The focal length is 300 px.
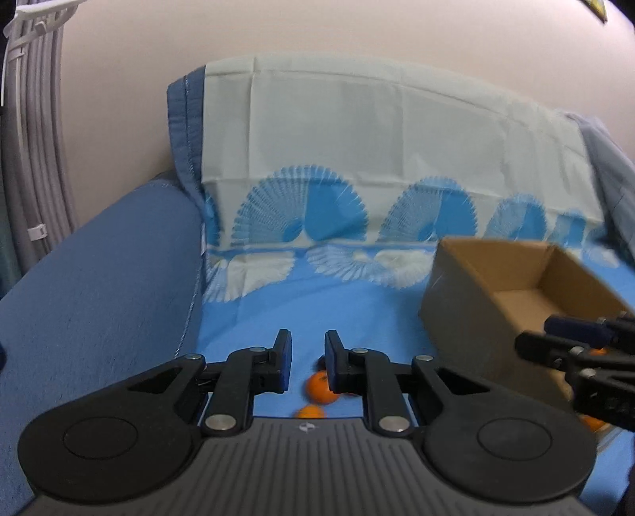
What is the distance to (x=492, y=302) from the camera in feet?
0.888

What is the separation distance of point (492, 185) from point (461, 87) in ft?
0.852

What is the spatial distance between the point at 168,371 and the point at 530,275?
1.943 ft

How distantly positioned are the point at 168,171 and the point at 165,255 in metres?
0.392

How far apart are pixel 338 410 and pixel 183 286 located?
0.256m

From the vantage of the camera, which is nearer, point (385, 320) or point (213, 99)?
point (385, 320)

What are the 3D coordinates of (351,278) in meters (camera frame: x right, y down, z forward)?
(0.076, 0.022, 0.533)

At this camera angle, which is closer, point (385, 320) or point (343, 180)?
point (385, 320)

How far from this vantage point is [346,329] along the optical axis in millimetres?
424

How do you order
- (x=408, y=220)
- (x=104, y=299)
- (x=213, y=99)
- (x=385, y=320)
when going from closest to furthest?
1. (x=104, y=299)
2. (x=385, y=320)
3. (x=213, y=99)
4. (x=408, y=220)

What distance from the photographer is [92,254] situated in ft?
0.866

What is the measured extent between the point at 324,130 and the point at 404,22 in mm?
457

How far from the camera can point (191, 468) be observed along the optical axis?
0.043 m

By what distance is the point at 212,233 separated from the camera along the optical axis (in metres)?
0.554

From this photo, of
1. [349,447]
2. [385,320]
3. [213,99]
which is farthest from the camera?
[213,99]

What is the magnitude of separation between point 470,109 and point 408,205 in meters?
0.305

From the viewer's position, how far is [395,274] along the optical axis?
0.530 m

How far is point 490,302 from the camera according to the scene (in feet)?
0.898

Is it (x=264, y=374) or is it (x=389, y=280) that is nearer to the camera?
(x=264, y=374)

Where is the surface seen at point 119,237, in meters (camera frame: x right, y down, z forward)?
(-0.235, -0.035, 0.311)

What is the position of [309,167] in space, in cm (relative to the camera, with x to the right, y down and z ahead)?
(0.0, -19.1, 55.2)

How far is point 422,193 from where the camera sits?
1.964ft

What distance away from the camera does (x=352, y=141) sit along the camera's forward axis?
550 millimetres
